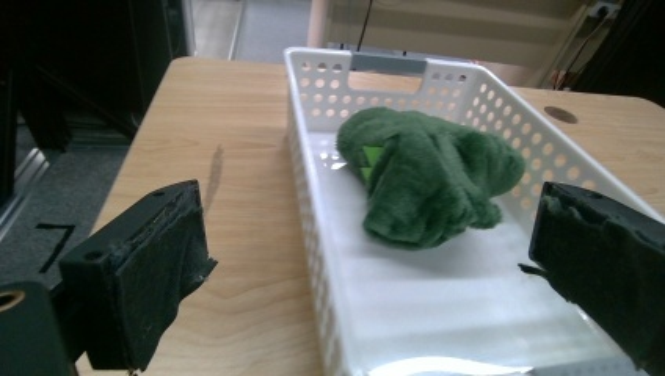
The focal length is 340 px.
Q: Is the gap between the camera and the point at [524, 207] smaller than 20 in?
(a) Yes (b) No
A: a
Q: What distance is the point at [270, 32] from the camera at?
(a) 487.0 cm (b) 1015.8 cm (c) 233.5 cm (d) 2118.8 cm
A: c
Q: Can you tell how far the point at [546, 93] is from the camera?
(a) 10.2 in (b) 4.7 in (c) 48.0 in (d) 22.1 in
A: d
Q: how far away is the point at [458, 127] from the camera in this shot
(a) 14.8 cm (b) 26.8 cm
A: b
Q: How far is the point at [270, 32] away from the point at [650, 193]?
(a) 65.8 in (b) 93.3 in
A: b
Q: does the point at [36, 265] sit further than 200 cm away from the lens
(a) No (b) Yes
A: a
